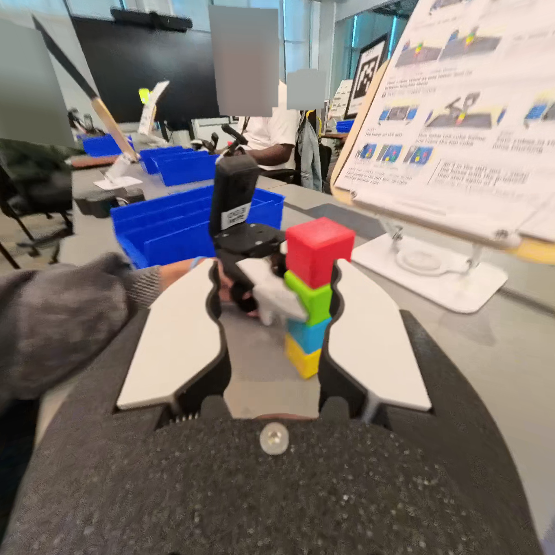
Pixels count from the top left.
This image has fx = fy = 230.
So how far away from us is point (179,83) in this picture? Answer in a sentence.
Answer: In camera coordinates, point (179,83) has a depth of 320.7 centimeters.
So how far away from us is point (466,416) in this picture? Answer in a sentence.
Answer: In camera coordinates, point (466,416) has a depth of 5.7 centimeters.
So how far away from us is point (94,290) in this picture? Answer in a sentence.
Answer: In camera coordinates, point (94,290) has a depth of 27.6 centimeters.
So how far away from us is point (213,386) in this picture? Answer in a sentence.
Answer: In camera coordinates, point (213,386) has a depth of 7.1 centimeters.
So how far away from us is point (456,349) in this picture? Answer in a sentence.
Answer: In camera coordinates, point (456,349) has a depth of 28.7 centimeters.
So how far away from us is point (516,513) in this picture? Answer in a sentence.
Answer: In camera coordinates, point (516,513) has a depth of 4.3 centimeters.
